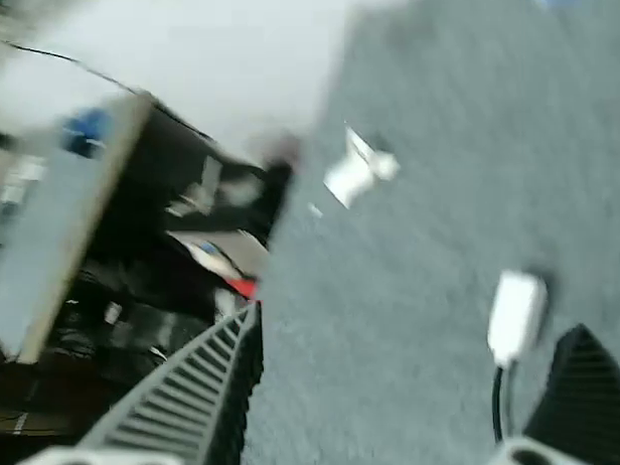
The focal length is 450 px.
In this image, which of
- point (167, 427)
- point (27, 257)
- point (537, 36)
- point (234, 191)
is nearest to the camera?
point (167, 427)

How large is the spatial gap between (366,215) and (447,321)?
5.08 inches

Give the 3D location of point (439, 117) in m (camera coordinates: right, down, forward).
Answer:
(0.116, -0.103, 0.408)

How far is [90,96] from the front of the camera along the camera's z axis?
1.097 m

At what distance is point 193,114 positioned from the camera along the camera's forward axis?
102.2cm

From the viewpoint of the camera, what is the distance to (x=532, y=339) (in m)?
0.282

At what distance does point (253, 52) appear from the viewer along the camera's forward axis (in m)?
0.788

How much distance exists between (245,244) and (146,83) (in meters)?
0.450

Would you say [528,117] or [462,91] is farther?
[462,91]

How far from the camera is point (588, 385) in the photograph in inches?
3.57

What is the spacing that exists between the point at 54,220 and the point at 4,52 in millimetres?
397

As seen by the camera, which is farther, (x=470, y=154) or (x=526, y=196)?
(x=470, y=154)

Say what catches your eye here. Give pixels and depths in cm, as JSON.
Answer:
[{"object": "white plug", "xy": [515, 314], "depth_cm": 27.4}]

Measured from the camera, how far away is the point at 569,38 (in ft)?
1.162

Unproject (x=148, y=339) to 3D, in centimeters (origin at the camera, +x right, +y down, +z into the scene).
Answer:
(-64.3, 42.7, 180.6)

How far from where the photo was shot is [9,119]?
1.331m

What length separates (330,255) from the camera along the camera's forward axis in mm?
429

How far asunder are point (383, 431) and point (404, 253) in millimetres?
138
